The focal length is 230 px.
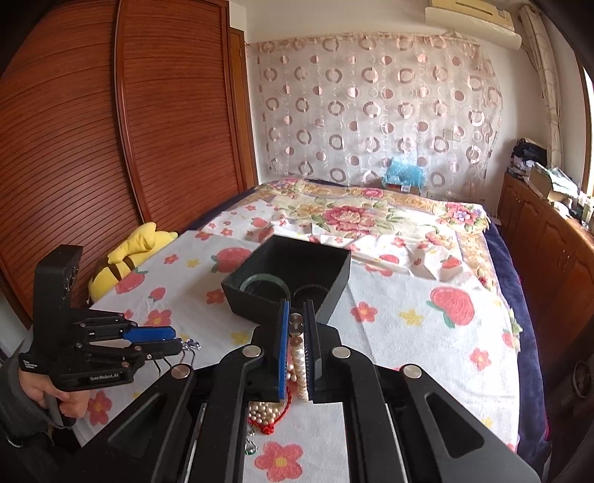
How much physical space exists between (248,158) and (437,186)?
1.859m

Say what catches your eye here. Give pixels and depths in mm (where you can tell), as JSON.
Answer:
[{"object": "green bangle", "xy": [264, 283]}, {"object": "yellow plush toy", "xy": [128, 256], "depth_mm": 592}]

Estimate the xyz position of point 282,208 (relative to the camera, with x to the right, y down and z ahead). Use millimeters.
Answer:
(-70, -220, 1201)

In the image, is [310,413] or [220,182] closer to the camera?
[310,413]

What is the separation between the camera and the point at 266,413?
0.175 m

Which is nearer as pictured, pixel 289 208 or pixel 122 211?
pixel 122 211

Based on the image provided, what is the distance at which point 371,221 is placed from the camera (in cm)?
107.2

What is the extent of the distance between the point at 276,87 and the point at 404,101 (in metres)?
1.201

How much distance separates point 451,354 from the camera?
0.208 metres

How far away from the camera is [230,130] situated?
120.2 cm

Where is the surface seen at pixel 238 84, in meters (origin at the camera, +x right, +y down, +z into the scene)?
(-0.562, -1.616, 1.743)

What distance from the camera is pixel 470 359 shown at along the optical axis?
0.194 metres

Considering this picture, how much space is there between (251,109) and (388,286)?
2.363 meters

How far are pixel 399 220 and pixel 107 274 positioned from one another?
123.1cm

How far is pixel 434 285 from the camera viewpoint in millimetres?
307

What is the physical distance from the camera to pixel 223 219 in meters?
1.008

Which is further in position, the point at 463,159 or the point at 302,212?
the point at 463,159

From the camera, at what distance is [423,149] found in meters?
1.616
